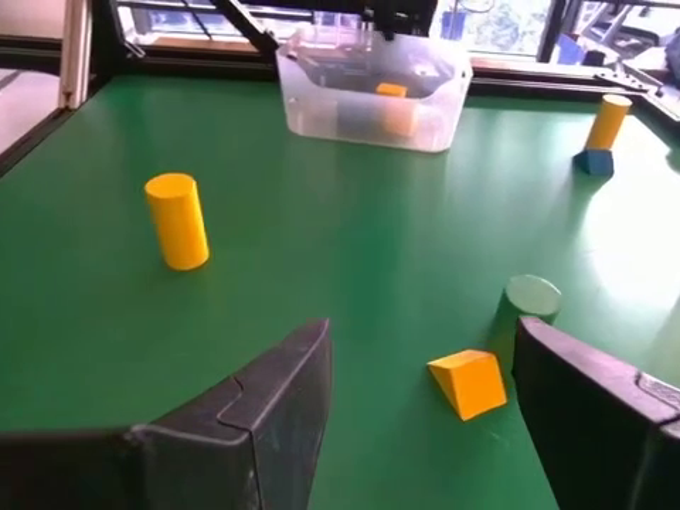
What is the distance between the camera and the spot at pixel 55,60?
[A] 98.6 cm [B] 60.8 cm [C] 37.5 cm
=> B
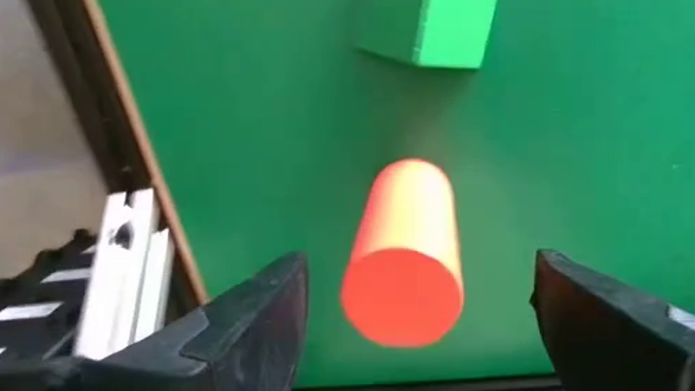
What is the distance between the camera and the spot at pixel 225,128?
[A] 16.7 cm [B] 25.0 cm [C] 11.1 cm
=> A
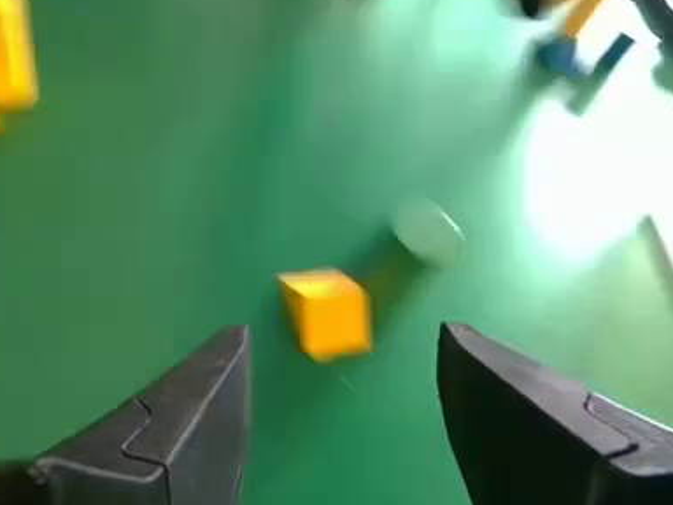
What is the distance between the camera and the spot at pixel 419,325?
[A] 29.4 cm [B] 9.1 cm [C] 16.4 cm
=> A
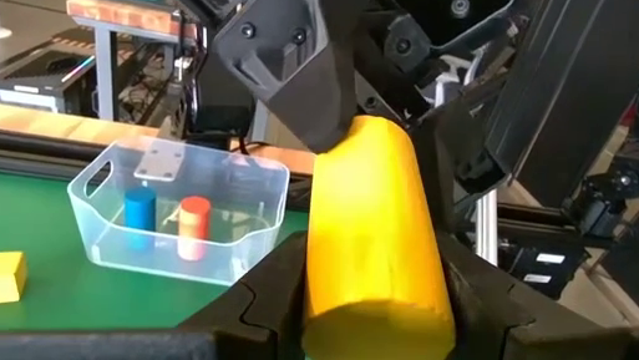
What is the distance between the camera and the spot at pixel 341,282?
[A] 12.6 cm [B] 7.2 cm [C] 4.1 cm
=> B
